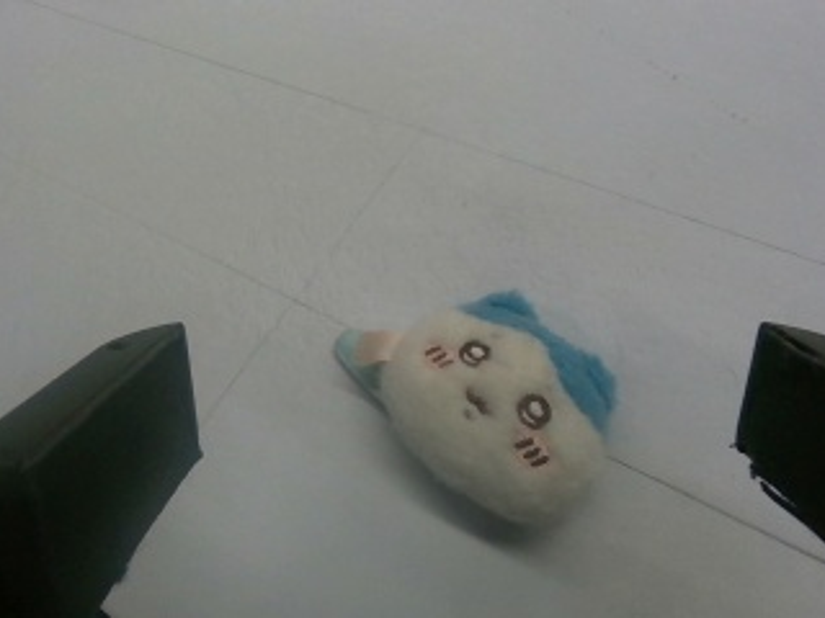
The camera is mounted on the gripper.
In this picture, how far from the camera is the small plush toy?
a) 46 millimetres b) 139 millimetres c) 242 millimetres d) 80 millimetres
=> b
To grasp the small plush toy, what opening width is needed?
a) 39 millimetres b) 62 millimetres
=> b
